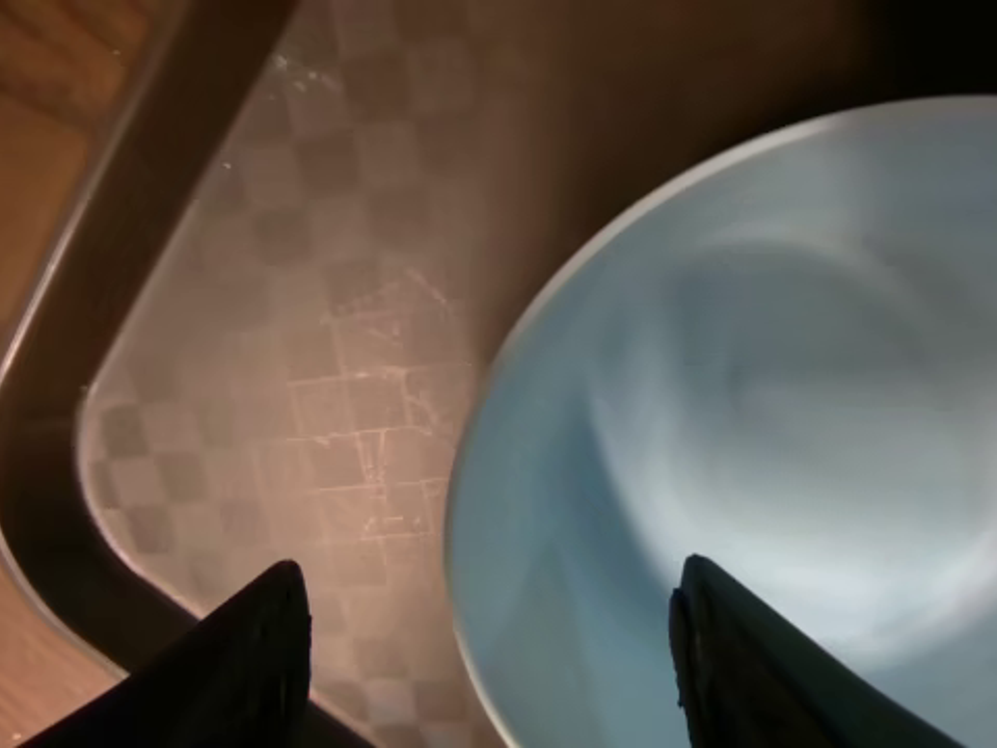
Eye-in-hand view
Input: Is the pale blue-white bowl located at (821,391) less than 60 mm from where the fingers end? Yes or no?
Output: No.
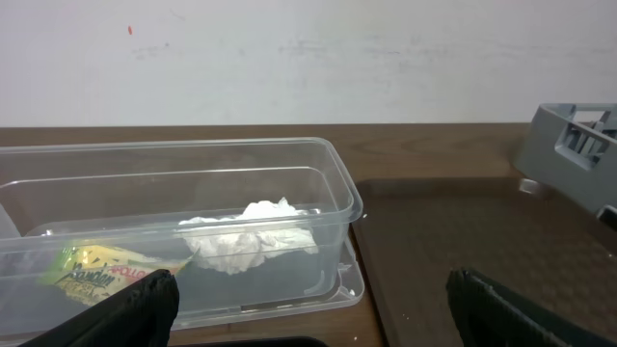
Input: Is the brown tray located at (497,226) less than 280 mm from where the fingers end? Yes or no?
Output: No.
